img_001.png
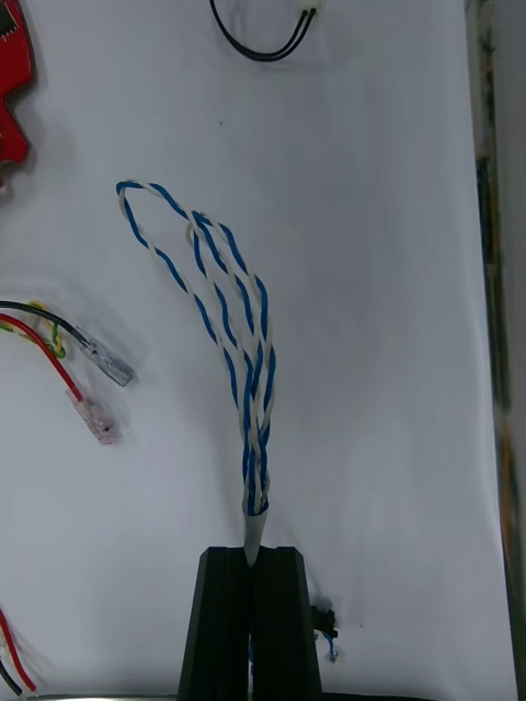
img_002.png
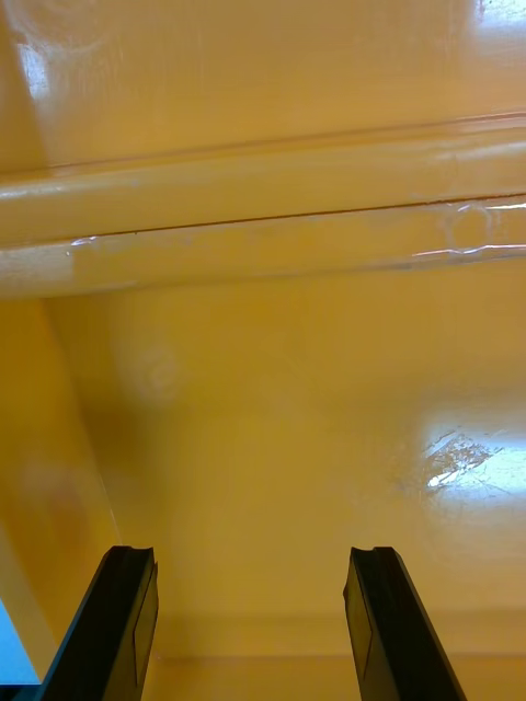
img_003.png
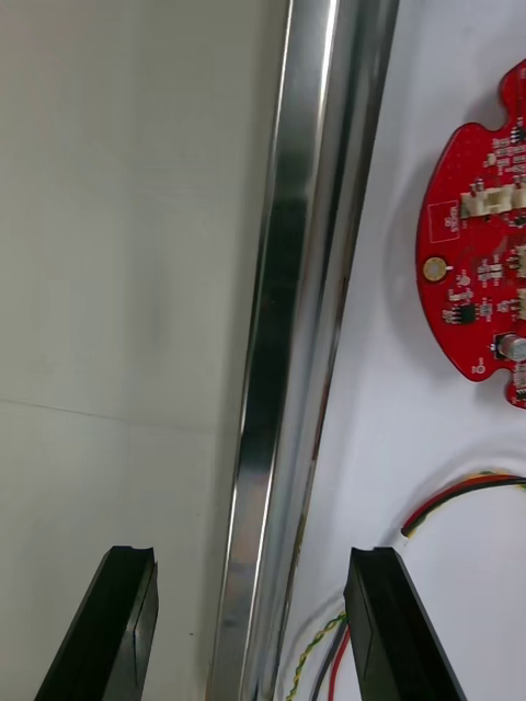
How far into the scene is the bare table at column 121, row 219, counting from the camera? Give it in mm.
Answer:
133 millimetres
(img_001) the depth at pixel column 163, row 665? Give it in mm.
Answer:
167 millimetres
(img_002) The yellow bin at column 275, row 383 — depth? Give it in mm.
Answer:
200 millimetres
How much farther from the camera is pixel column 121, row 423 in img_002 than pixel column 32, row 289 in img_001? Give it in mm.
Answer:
81 millimetres
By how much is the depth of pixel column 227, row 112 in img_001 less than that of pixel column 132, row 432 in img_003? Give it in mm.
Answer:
41 millimetres
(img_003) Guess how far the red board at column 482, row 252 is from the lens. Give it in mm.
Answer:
107 millimetres
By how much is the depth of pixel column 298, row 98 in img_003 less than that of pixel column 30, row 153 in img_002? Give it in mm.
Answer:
75 millimetres
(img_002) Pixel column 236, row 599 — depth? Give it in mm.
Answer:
261 millimetres
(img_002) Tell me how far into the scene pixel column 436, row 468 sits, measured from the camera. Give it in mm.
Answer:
216 millimetres
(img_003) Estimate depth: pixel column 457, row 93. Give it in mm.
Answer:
109 millimetres
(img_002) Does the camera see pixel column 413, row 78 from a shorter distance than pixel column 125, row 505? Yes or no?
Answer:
yes
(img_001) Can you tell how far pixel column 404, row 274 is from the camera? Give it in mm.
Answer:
118 millimetres
